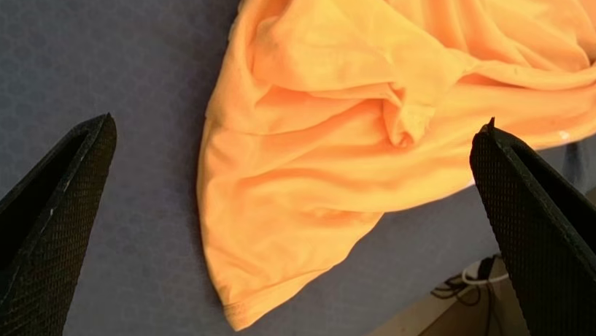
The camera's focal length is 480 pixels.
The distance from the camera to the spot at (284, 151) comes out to 25.2 cm.
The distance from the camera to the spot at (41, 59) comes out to 18.1 cm.
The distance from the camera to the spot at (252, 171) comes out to 24.2 cm.
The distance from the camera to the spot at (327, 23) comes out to 24.1 cm.
